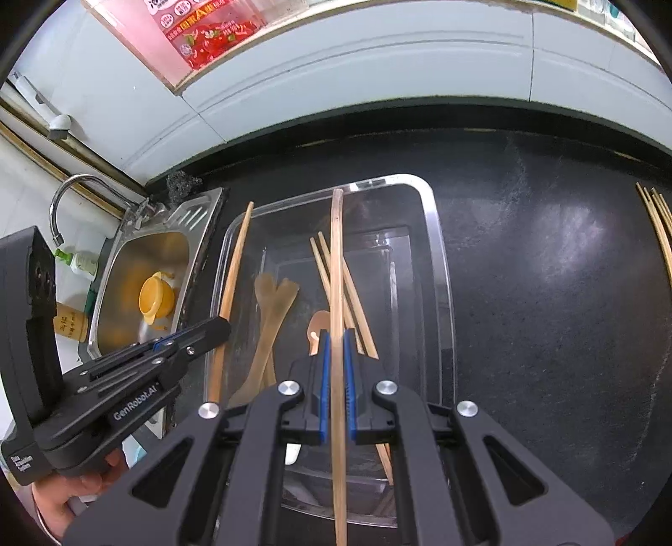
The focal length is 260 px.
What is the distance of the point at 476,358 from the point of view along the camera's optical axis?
17.1 centimetres

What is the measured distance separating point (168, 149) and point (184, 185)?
0.109 meters

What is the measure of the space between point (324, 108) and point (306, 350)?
0.947 feet

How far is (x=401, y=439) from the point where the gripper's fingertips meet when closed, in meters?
0.075

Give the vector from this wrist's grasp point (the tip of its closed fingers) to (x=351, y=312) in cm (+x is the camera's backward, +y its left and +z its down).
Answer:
(-8.5, -1.0, -0.6)

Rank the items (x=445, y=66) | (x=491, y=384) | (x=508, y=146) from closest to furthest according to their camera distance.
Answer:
(x=491, y=384), (x=445, y=66), (x=508, y=146)

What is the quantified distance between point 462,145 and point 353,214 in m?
0.156

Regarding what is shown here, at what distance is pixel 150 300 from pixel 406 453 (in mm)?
696

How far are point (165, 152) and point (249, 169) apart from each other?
21.2 cm

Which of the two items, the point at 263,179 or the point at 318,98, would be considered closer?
the point at 318,98

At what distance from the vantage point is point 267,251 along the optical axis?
277mm

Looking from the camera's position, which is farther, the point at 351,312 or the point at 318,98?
the point at 318,98

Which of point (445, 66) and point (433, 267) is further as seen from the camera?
point (445, 66)

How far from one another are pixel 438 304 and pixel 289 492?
21.2cm

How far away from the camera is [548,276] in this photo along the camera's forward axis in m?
0.167

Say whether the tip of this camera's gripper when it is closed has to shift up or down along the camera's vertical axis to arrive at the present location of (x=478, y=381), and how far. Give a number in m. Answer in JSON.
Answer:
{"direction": "down", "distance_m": 0.045}

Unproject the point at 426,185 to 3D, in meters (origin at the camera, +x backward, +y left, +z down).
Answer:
(-0.186, -0.070, -0.070)

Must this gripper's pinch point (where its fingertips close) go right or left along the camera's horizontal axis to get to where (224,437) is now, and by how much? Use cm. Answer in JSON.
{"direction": "left", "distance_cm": 3.6}

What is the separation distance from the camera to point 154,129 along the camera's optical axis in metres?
0.311

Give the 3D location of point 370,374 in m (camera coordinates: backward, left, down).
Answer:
(-0.090, -0.012, 0.037)

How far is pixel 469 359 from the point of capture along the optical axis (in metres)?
0.173

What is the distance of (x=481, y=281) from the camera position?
0.190 m

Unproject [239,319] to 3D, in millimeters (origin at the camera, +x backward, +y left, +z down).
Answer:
(-246, 100, 45)

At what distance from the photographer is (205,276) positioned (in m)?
0.310

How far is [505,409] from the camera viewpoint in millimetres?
147

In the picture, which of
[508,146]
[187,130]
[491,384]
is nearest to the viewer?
[491,384]

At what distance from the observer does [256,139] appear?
1.080 feet
